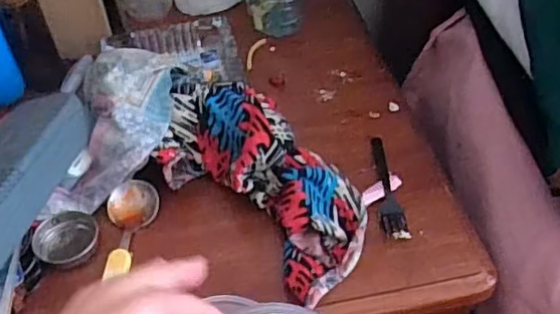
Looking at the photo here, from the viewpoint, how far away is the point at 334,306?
0.41 meters

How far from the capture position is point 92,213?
46.1 centimetres

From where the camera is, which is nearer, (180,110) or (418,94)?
(180,110)

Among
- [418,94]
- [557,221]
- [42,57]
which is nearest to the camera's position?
[557,221]

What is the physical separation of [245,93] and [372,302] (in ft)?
0.59

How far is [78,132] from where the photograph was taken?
0.45m

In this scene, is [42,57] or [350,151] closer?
[350,151]

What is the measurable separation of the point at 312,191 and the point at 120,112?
154 mm

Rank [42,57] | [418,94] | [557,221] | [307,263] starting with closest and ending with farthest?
[307,263]
[557,221]
[42,57]
[418,94]

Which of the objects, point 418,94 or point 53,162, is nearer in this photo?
point 53,162

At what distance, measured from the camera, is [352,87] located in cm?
55.6

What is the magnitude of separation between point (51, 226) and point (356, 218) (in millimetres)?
227

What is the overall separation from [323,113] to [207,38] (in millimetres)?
139

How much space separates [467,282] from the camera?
1.400ft

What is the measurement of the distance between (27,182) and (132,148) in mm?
75

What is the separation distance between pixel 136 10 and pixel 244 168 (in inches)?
11.33

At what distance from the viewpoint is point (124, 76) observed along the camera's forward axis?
45.8 centimetres

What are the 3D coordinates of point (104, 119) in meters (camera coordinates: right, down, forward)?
(-0.132, -0.028, 0.454)

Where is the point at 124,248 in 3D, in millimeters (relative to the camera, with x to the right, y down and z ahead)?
(-113, 66, 438)

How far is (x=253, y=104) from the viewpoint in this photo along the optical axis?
0.45m

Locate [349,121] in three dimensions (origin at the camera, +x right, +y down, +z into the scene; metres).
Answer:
(0.061, -0.031, 0.527)

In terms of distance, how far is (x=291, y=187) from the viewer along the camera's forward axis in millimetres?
446

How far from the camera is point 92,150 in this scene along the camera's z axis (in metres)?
0.46
